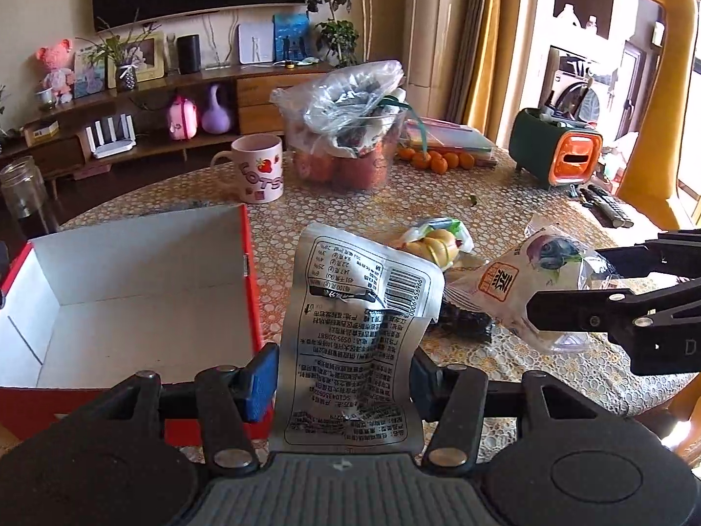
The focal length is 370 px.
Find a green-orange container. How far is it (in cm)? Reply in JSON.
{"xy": [560, 152], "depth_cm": 62.0}
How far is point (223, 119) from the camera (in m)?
1.637
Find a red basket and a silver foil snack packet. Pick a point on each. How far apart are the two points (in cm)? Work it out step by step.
Red basket: at (345, 132), depth ≈ 56.2 cm
Silver foil snack packet: at (359, 322), depth ≈ 13.8 cm
Difference across the image ≈ 23.2 cm
Depth difference = 56.2 − 13.8 = 42.4 cm
Straight-line distance = √(difference across the image² + depth difference²) = √(23.2² + 42.4²) = 48.3 cm
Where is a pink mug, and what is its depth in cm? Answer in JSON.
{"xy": [260, 166], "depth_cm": 53.6}
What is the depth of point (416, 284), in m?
0.152
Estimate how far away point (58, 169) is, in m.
1.437
